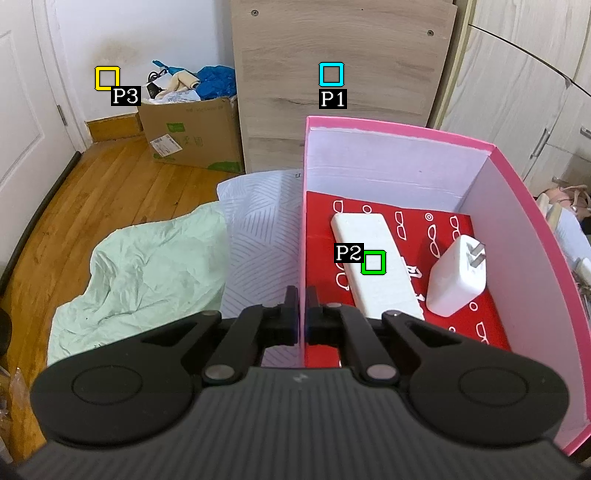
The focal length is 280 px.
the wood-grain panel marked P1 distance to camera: 0.516 meters
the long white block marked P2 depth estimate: 0.219 meters
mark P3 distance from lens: 0.809 meters
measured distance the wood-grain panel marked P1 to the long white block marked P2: 0.465 meters
